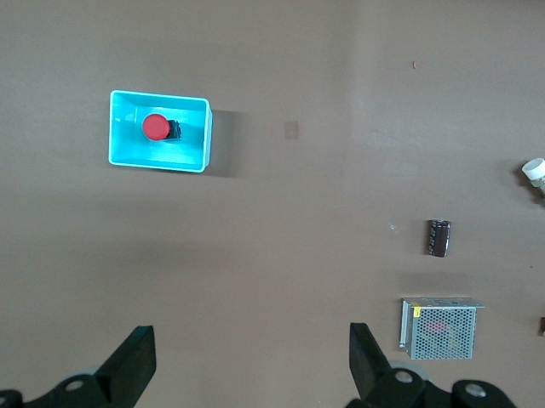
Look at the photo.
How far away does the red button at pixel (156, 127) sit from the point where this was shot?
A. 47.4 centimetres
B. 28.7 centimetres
A

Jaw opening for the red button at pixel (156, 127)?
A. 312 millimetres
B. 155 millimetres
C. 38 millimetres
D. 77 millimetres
C

